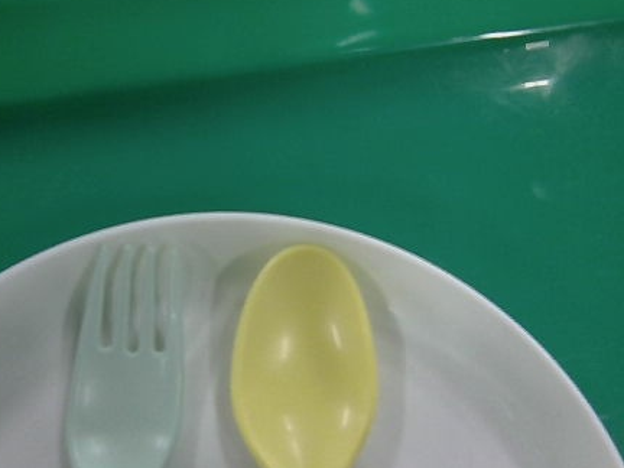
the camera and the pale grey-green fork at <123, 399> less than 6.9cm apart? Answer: No.
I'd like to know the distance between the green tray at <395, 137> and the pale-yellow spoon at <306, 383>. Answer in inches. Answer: 2.6
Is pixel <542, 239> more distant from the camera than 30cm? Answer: No.
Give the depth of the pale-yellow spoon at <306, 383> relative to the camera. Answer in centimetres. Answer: 15.0
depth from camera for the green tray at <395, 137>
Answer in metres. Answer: 0.174
